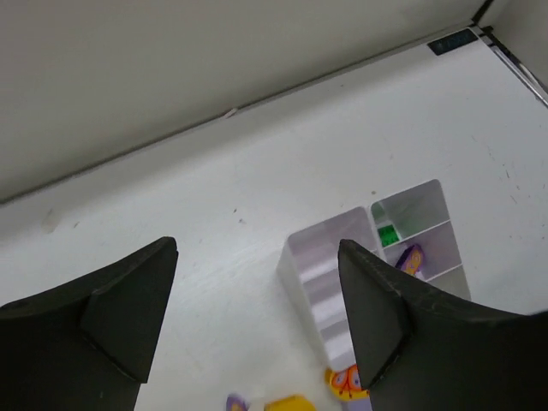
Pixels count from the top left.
Estimate the distance that separates the green lego @ [389, 234] and the containers @ [313, 273]. Report lengths in centimetres.
Answer: approx. 12 centimetres
Is the green lego @ [389, 234] more distant from the camera than 120 centimetres? Reply YES or NO.
Answer: NO
From where the camera is, is the surface at [366, 82] the more distant one compared to the surface at [404, 265]? Reply YES or NO.
Answer: YES
Depth reading at the containers @ [313, 273], in centimetres?
Answer: approx. 46 centimetres
Less than 30 centimetres from the camera: is that where the surface at [30, 148] is? Reply YES or NO.
Answer: NO
Distance of the surface at [467, 36] relative to the surface at [50, 184], in centimetres?
Answer: approx. 79 centimetres
How much distance separates the camera from the surface at [436, 109], in centimetres?
Answer: approx. 58 centimetres
What's the distance from my viewpoint to the surface at [171, 255], in centimetres?
Answer: approx. 15 centimetres
